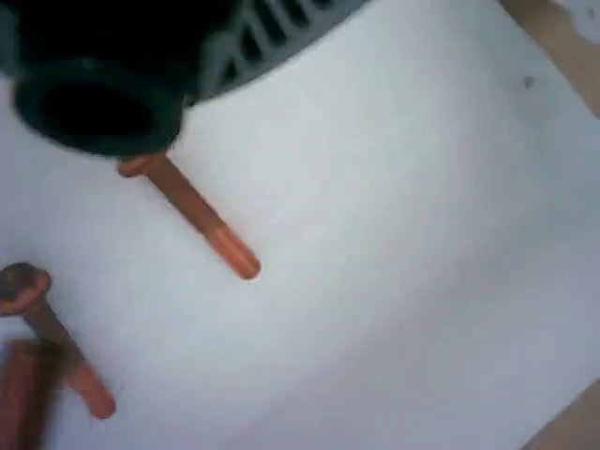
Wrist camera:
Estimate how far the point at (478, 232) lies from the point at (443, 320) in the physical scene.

Best guess: 5.6cm.

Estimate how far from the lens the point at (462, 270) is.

25.7cm from the camera.

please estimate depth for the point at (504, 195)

Close to 25.6cm.

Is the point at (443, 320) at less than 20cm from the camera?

Nope

